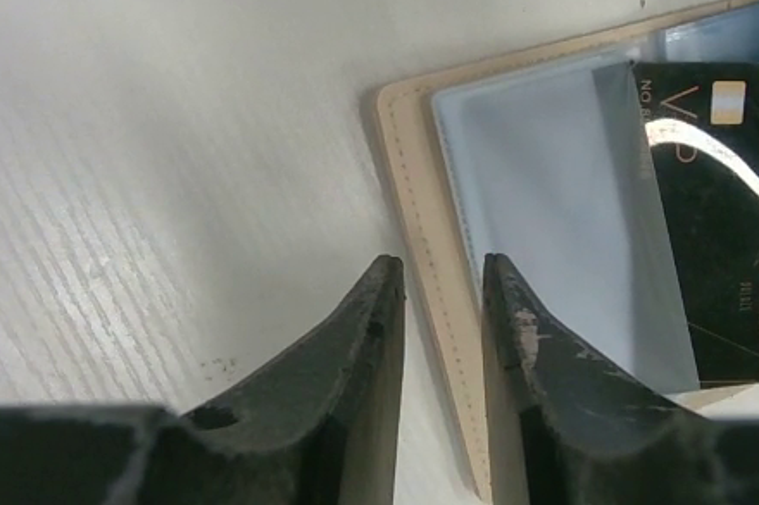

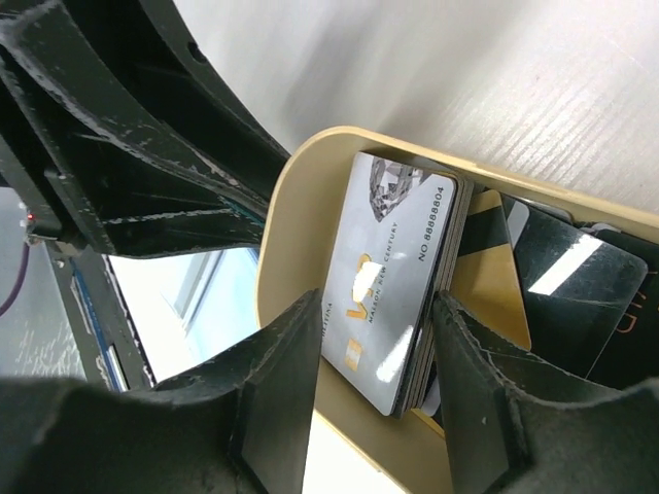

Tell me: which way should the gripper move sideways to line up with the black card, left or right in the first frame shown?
right
